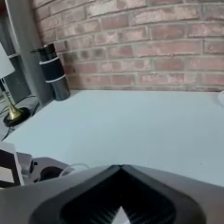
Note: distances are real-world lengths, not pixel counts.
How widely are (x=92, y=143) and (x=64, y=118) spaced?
0.193 meters

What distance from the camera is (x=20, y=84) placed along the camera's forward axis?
777mm

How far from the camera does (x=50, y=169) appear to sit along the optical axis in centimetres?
22.1

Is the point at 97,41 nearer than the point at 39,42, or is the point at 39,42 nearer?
the point at 97,41

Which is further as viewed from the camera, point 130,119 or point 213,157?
point 130,119

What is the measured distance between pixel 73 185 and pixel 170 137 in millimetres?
314

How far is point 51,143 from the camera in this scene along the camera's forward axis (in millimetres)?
413

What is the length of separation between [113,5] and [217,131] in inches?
20.35

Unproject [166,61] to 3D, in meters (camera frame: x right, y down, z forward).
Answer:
(0.196, -0.181, 0.474)

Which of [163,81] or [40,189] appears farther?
[163,81]

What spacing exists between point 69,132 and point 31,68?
15.01 inches

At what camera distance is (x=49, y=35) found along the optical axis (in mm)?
597

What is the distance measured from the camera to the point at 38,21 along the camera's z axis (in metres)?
0.574

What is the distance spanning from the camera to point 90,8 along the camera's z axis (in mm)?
460

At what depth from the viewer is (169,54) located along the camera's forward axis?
45.6 cm

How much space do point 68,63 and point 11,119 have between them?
14.31 inches

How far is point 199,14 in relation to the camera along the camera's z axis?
34.2cm

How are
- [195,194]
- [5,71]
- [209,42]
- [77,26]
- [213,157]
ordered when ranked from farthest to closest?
[77,26]
[5,71]
[209,42]
[213,157]
[195,194]

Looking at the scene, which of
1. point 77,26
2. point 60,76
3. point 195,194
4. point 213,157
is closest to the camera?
point 195,194

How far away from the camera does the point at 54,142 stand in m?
0.414

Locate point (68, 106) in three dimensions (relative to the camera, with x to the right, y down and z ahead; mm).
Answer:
(-178, -20, 582)

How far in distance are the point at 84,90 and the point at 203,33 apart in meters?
0.561

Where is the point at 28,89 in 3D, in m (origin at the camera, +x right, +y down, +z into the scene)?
(-0.526, -0.131, 0.828)
